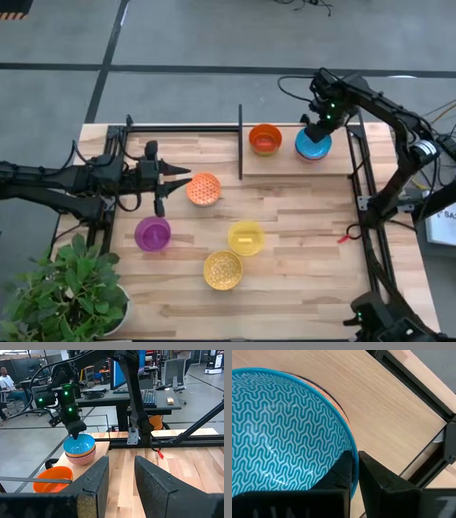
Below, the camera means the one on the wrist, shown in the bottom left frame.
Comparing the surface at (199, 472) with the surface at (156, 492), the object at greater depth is the surface at (199, 472).
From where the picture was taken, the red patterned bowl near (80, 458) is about 21.7 inches away.
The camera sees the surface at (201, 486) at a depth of 18.9 inches.
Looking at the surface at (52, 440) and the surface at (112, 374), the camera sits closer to the surface at (112, 374).
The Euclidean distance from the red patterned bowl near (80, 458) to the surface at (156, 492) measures 19.9 inches.
